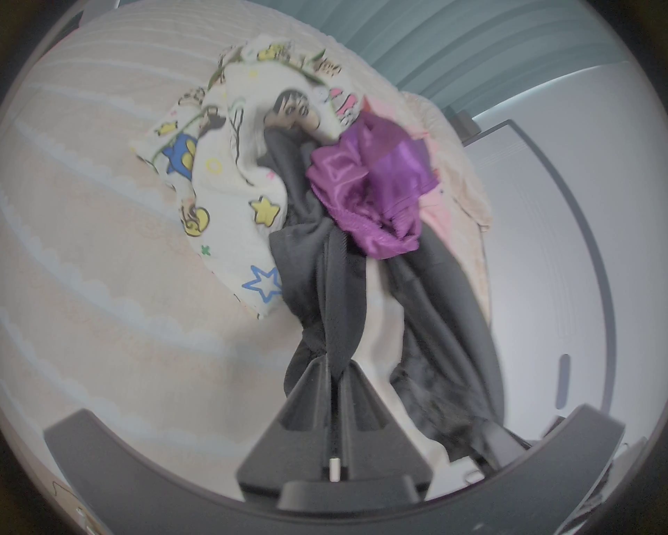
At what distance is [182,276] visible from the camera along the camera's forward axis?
100mm

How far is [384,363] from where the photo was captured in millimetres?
188

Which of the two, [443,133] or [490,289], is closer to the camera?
[443,133]

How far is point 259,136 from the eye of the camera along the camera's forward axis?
0.113 m

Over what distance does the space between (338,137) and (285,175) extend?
7.7cm

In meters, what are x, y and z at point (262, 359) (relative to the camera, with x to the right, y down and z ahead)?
(-0.052, 0.068, 0.120)

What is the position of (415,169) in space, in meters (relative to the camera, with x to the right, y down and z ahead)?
(0.062, -0.074, 0.119)

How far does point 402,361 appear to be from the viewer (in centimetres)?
19.6

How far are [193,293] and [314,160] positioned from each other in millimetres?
132

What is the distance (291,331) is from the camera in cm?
13.8

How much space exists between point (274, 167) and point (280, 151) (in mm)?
15

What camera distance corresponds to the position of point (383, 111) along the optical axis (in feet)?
0.811

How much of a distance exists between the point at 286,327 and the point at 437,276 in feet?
0.440

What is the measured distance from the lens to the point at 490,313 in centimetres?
48.2

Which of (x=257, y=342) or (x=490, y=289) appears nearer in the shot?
(x=257, y=342)

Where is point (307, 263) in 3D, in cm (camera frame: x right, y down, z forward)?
(-1.6, -0.3, 11.4)

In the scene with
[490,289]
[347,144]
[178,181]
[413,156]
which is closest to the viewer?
[178,181]

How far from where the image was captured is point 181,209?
10.0cm

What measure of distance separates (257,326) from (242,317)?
0.042ft

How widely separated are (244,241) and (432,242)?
152mm

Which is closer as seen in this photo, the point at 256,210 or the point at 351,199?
the point at 256,210

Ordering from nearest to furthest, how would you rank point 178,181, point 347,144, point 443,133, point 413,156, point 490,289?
point 178,181 < point 413,156 < point 347,144 < point 443,133 < point 490,289

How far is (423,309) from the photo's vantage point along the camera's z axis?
0.156 metres
